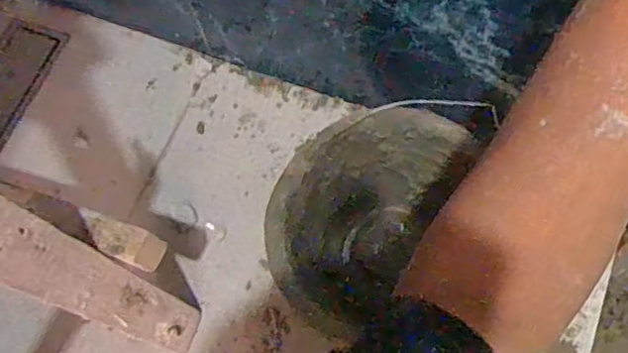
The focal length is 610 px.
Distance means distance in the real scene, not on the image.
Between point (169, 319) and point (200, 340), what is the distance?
8.1 cm

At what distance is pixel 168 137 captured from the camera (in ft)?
2.799

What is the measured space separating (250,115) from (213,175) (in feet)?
0.331

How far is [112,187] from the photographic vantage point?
0.807 meters

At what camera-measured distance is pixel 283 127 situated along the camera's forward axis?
850 mm

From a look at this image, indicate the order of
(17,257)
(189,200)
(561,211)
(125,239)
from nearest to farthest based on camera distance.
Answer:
(561,211)
(17,257)
(125,239)
(189,200)

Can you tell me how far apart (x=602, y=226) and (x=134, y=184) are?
64.5cm

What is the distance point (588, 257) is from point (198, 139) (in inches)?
25.02

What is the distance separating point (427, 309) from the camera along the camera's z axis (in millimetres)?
296

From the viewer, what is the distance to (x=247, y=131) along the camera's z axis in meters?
0.853

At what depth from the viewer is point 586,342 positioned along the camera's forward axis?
2.355ft

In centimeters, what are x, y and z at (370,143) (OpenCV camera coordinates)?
(6.4, -3.7, 68.6)

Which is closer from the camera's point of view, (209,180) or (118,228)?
(118,228)

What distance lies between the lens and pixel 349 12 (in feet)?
2.298

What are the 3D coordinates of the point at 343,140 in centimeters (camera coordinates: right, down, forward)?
(3.2, -3.9, 66.7)

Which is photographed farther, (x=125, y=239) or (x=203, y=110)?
(x=203, y=110)

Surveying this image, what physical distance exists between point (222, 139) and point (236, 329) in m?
0.258

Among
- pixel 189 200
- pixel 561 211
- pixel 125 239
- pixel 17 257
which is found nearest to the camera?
pixel 561 211

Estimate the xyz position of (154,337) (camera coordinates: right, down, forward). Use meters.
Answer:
(-0.178, 0.179, 0.680)

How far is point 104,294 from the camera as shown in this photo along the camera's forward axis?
558 mm

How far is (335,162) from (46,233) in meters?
0.310

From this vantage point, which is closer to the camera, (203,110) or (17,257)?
(17,257)

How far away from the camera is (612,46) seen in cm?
28.4
